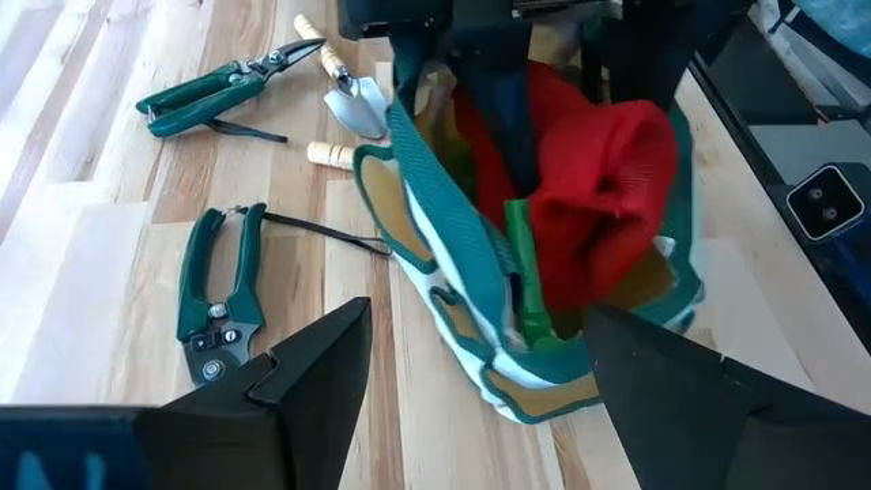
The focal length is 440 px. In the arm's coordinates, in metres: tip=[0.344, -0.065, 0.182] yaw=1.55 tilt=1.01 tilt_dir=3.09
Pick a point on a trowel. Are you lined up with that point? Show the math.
Trowel: at (355, 101)
Where the gripper would land, going straight down: (441, 472)
Error right in the image: about -0.079 m
Error up in the image: about 0.294 m
Image right, in the arm's axes = (cos(yaw), sin(yaw)) = (cos(1.55), sin(1.55)) = (0.021, 1.000)
Image up, in the arm's axes = (-sin(yaw), cos(yaw)) = (-1.000, 0.021)
Move = error right * image right + error up * image up = -0.079 * (0.021, 1.000) + 0.294 * (-1.000, 0.021) = (-0.296, -0.073) m
New position = tip + move = (0.344, -0.065) + (-0.296, -0.073) = (0.048, -0.138) m
Length of the move = sqrt((-0.296)^2 + (-0.073)^2) = 0.305 m
Lined up (within 0.02 m)? 0.305 >= 0.02, so no
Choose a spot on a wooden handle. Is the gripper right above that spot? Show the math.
Wooden handle: at (331, 61)
Where the gripper would land, going straight down: (441, 472)
Error right in the image: about -0.105 m
Error up in the image: about 0.336 m
Image right, in the arm's axes = (cos(yaw), sin(yaw)) = (cos(1.55), sin(1.55)) = (0.021, 1.000)
Image up, in the arm's axes = (-sin(yaw), cos(yaw)) = (-1.000, 0.021)
Move = error right * image right + error up * image up = -0.105 * (0.021, 1.000) + 0.336 * (-1.000, 0.021) = (-0.338, -0.098) m
New position = tip + move = (0.344, -0.065) + (-0.338, -0.098) = (0.006, -0.163) m
Length of the move = sqrt((-0.338)^2 + (-0.098)^2) = 0.352 m
Lined up (within 0.02 m)? 0.352 >= 0.02, so no
